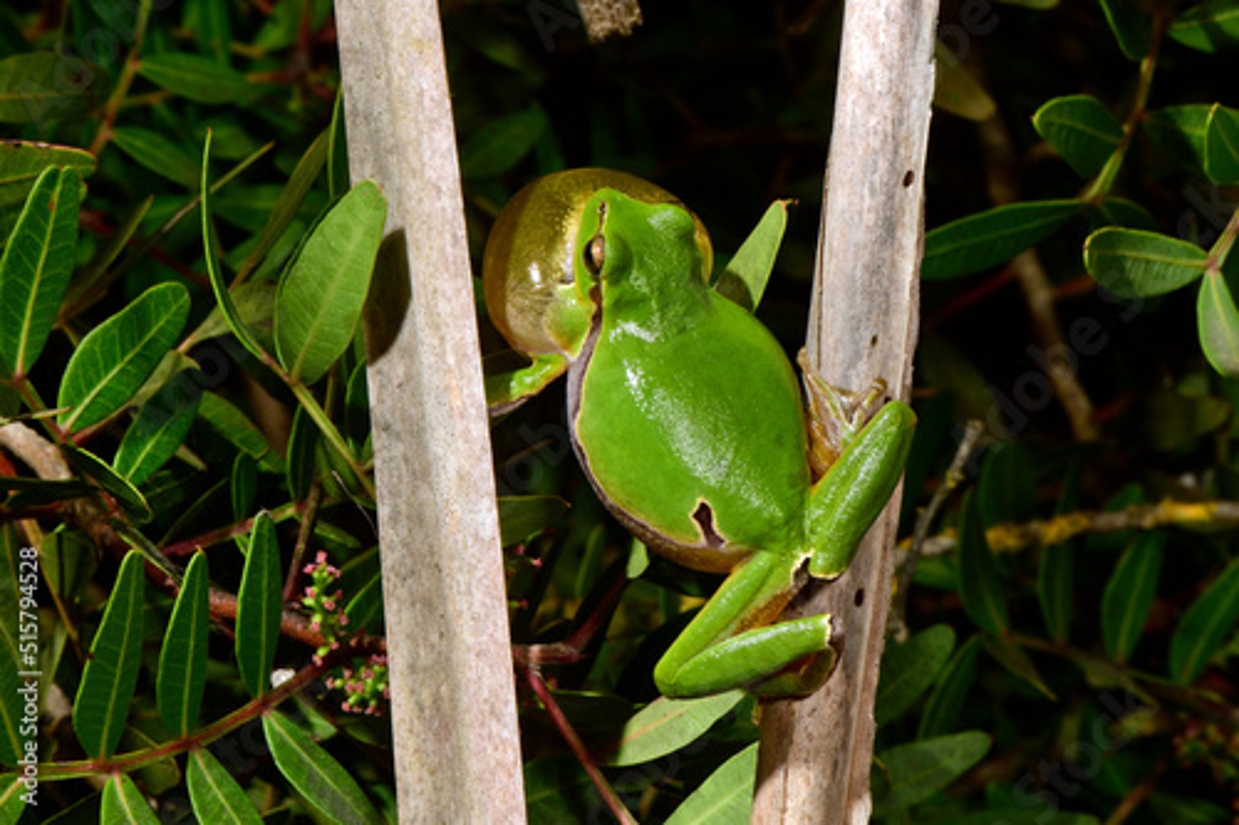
Could you estimate how far the green tree frog is from the camera? Answer in a sentence. -> Seen from the camera, the green tree frog lies at a depth of 166mm.
How much distance separates the camera from the green leaf @ x=216, y=266? Answer in a sentence. -> The scene depth at the green leaf @ x=216, y=266 is 156mm.
Camera distance of the surface at x=719, y=372? Answer in a sentence. -> Seen from the camera, the surface at x=719, y=372 lies at a depth of 167mm.
How far off is the surface at x=796, y=583 from whoever took this picture? Answer in a sentence. -> In this image, the depth of the surface at x=796, y=583 is roughly 168mm.
depth from camera for the surface at x=477, y=504
Answer in a sentence. -> In this image, the depth of the surface at x=477, y=504 is roughly 157mm.
From where this photo was taken, how far away is the surface at x=628, y=496? Answer in a sentence. -> The surface at x=628, y=496 sits 167mm from the camera.
I need the actual distance from the green leaf @ x=216, y=266 to the surface at x=796, y=583, not the on-screen one. Answer in a sentence. -> The direct distance between the green leaf @ x=216, y=266 and the surface at x=796, y=583 works out to 60mm.
Could you tell me how far apart the green tree frog @ x=692, y=417 and the surface at x=719, y=372 really are? Answer in a sentence. -> Taking depth into account, the green tree frog @ x=692, y=417 and the surface at x=719, y=372 are 5mm apart.
